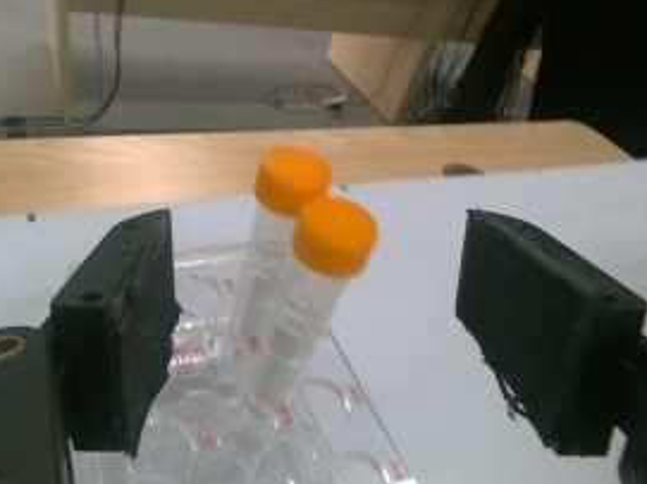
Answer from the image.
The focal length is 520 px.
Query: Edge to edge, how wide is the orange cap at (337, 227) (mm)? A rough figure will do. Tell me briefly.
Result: 19 mm, roughly.
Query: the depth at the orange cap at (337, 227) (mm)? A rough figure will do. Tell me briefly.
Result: Somewhere near 129 mm.
